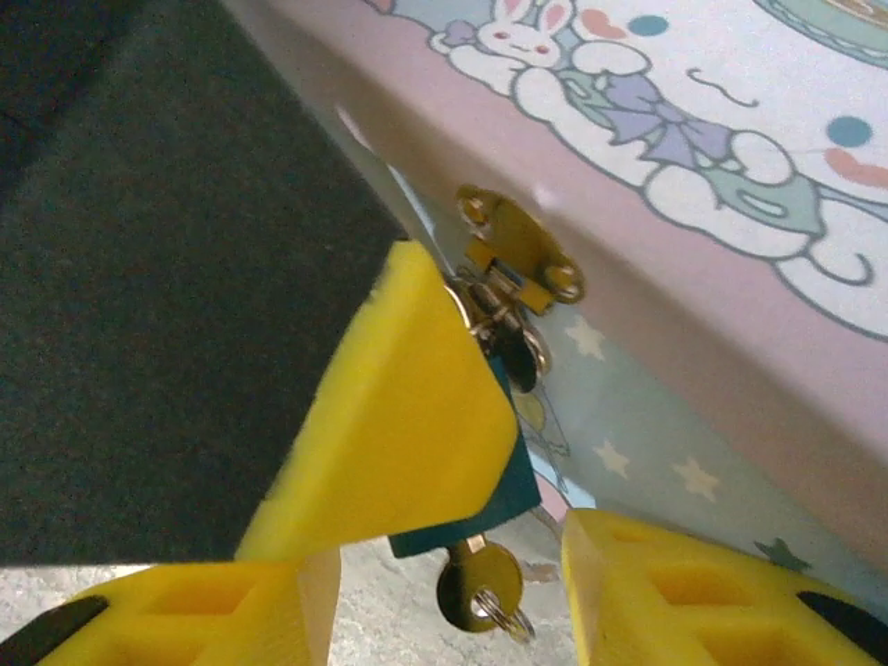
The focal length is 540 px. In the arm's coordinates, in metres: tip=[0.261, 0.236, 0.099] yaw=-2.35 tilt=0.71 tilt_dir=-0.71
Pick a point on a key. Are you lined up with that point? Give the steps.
Key: pixel (479, 583)
Spot straight below the gripper: (451, 538)
Offset right in the picture ~ 0.006 m
Offset up in the picture ~ -0.006 m
Picture right, in the arm's axes = (cos(yaw), sin(yaw)) = (cos(-2.35), sin(-2.35)) = (-0.703, -0.711)
Picture up, in the arm's axes = (-sin(yaw), cos(yaw)) = (0.711, -0.703)
Move = offset right * picture right + offset up * picture up = 0.006 * (-0.703, -0.711) + (-0.006) * (0.711, -0.703) = (-0.008, 0.000) m
New position = tip + move = (0.261, 0.236) + (-0.008, 0.000) = (0.253, 0.236) m
Distance to move = sqrt((-0.008)**2 + 0.000**2) = 0.008 m
Lined up (within 0.02 m)? 0.008 < 0.02, so yes
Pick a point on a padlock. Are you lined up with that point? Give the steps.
Padlock: pixel (507, 479)
Spot straight below the gripper: (451, 538)
Offset right in the picture ~ 0.010 m
Offset up in the picture ~ 0.010 m
Picture right, in the arm's axes = (cos(yaw), sin(yaw)) = (cos(-2.35), sin(-2.35)) = (-0.703, -0.711)
Picture up, in the arm's axes = (-sin(yaw), cos(yaw)) = (0.711, -0.703)
Move = offset right * picture right + offset up * picture up = 0.010 * (-0.703, -0.711) + 0.010 * (0.711, -0.703) = (0.000, -0.014) m
New position = tip + move = (0.261, 0.236) + (0.000, -0.014) = (0.261, 0.222) m
Distance to move = sqrt(0.000**2 + (-0.014)**2) = 0.014 m
Lined up (within 0.02 m)? 0.014 < 0.02, so yes
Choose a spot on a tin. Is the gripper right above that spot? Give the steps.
Tin: pixel (749, 347)
Spot straight below the gripper: (451, 538)
Offset right in the picture ~ 0.032 m
Offset up in the picture ~ 0.022 m
Picture right, in the arm's axes = (cos(yaw), sin(yaw)) = (cos(-2.35), sin(-2.35)) = (-0.703, -0.711)
Picture up, in the arm's axes = (-sin(yaw), cos(yaw)) = (0.711, -0.703)
Move = offset right * picture right + offset up * picture up = 0.032 * (-0.703, -0.711) + 0.022 * (0.711, -0.703) = (-0.007, -0.038) m
New position = tip + move = (0.261, 0.236) + (-0.007, -0.038) = (0.254, 0.198) m
Distance to move = sqrt((-0.007)**2 + (-0.038)**2) = 0.039 m
Lined up (within 0.02 m)? 0.039 >= 0.02, so no
